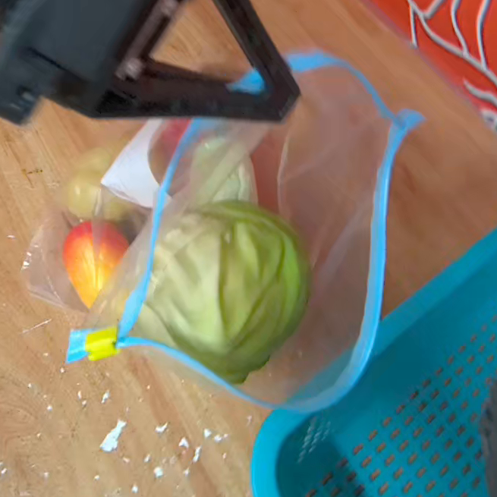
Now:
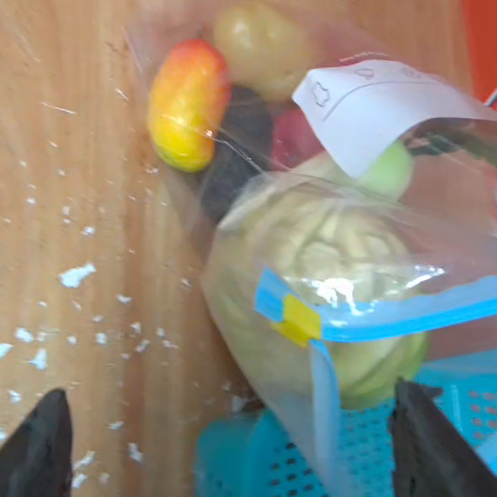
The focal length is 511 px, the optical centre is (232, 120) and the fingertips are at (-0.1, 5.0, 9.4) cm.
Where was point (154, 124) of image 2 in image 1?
[80, 292]
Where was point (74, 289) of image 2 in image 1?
[116, 449]
